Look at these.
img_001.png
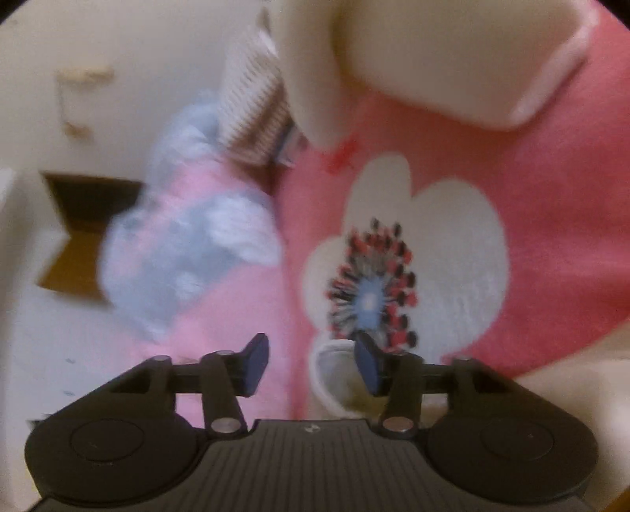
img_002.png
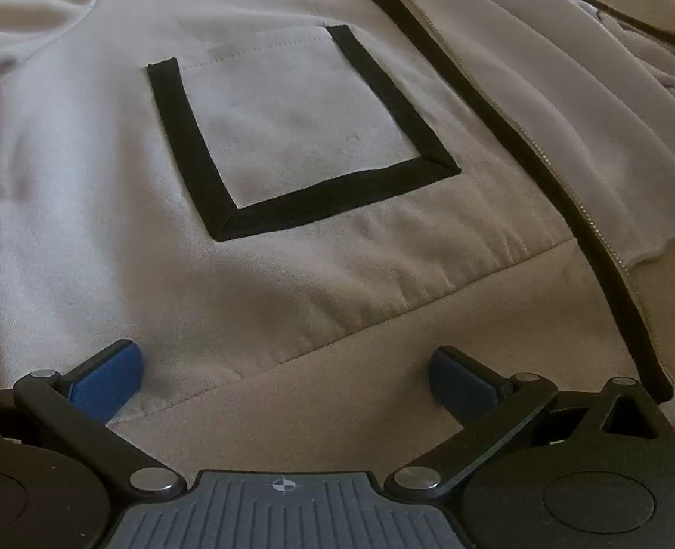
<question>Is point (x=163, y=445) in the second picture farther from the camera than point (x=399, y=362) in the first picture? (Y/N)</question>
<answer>Y</answer>
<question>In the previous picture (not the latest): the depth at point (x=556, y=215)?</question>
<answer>Roughly 9.2 centimeters</answer>
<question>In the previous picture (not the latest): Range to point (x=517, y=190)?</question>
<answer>Roughly 11.0 centimeters</answer>
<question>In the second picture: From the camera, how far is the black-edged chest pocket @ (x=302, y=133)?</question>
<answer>Roughly 18.9 centimeters</answer>
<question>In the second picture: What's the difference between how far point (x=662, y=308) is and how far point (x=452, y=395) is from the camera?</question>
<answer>Roughly 4.7 centimeters</answer>
